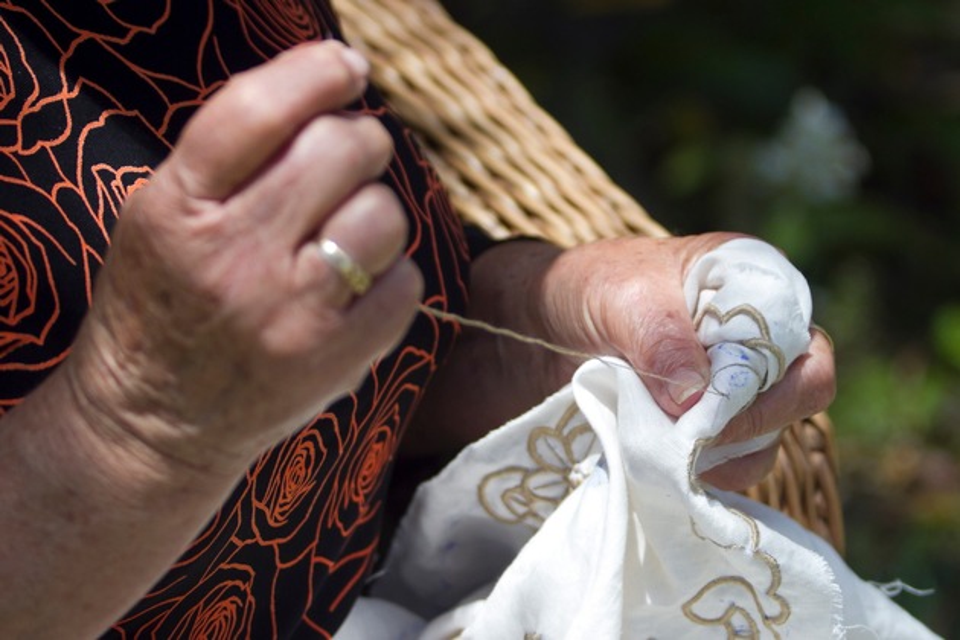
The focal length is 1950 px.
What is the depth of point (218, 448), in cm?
62.0
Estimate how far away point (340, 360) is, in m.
0.60
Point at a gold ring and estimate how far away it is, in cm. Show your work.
Location: (345, 265)
Edges: (320, 240), (368, 288)
Apparent size = sqrt((368 - 320)^2 + (288 - 240)^2) = 68 px
True size: about 2.0 cm
Distance from the camera = focal length * true size / apparent size = 1950 * 2.0 / 68 = 57.4 cm
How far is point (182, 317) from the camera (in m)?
0.59
